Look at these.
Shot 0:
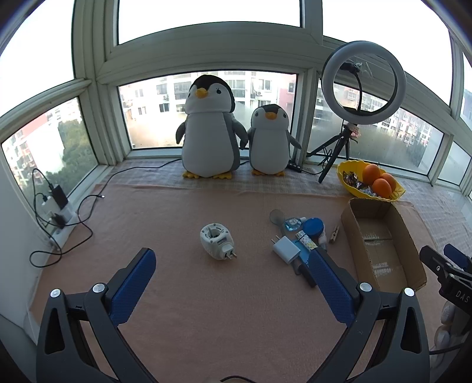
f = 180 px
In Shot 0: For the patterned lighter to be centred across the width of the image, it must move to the left.
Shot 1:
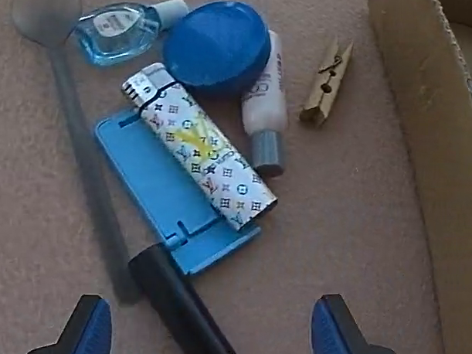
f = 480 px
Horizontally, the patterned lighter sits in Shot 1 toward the left.
